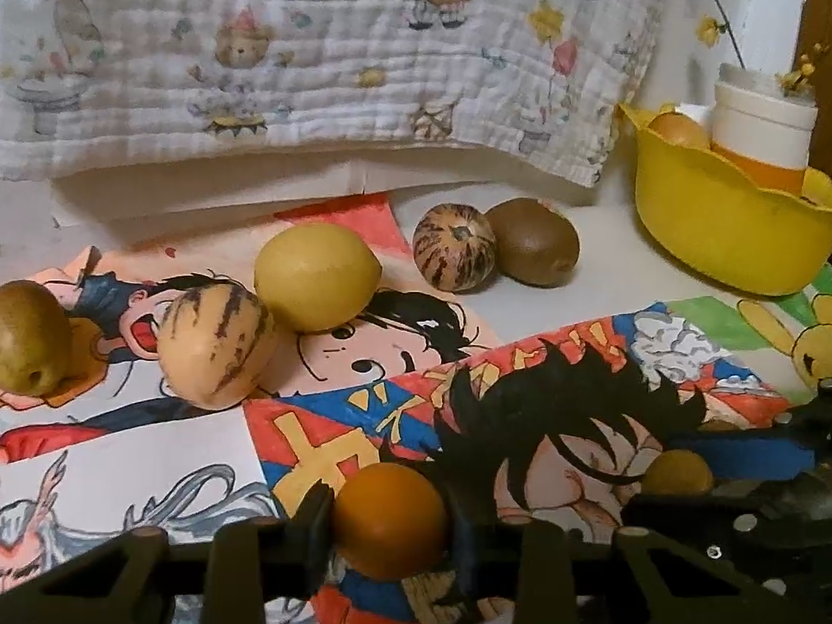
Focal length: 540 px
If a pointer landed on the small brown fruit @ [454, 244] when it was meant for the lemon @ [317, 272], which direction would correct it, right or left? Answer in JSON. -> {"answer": "left"}
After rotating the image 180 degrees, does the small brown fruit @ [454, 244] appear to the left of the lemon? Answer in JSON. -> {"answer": "yes"}
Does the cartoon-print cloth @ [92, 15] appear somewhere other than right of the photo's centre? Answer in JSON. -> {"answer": "yes"}
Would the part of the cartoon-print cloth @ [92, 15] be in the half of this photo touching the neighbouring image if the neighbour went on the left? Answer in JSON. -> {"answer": "yes"}
